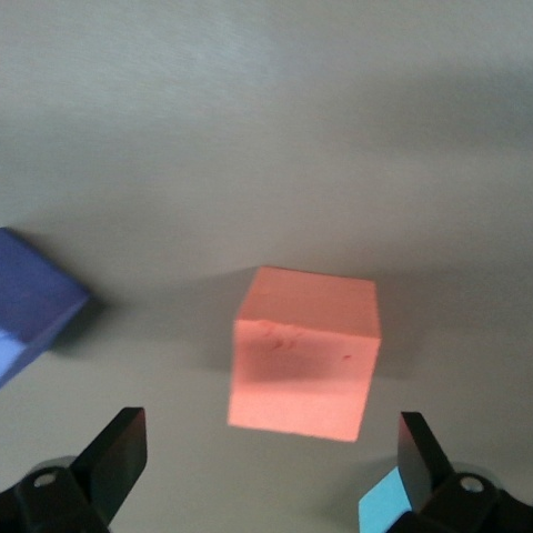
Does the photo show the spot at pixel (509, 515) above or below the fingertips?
below
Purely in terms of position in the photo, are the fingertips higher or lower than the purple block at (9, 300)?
lower
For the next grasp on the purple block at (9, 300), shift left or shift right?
left
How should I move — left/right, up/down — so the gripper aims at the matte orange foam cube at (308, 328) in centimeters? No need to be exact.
right: 1 centimeter; up: 4 centimeters
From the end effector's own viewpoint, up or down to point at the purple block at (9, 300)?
up
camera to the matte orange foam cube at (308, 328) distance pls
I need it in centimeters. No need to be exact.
18 centimeters
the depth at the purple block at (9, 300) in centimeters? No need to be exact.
22 centimeters
